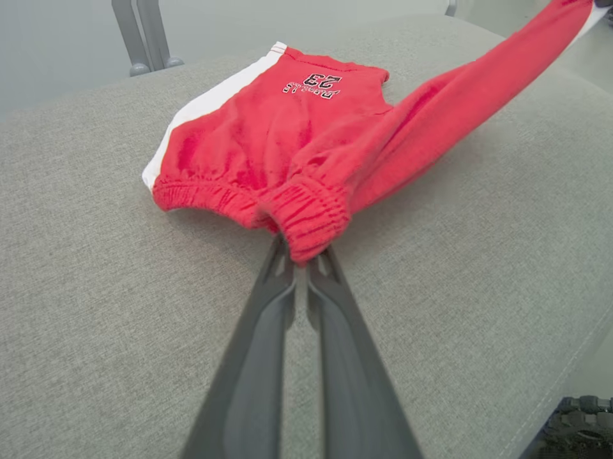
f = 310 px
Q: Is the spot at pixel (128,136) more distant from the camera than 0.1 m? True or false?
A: true
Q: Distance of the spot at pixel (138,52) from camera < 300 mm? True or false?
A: false
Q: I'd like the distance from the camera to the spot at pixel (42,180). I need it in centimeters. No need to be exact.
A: 23
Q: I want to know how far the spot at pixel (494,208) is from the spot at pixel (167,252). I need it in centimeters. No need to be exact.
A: 27
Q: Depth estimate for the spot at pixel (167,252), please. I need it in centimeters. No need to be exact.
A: 21
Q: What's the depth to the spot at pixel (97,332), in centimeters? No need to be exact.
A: 18
